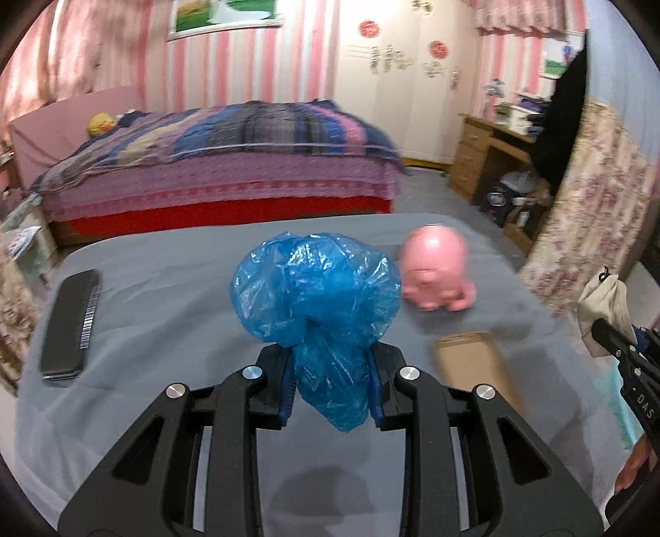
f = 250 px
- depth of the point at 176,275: 10 inches
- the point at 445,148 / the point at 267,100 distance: 82 inches
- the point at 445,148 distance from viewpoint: 96 inches
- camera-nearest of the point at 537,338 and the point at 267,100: the point at 537,338
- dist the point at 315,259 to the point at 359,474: 6 inches
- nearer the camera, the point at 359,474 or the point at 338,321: the point at 338,321
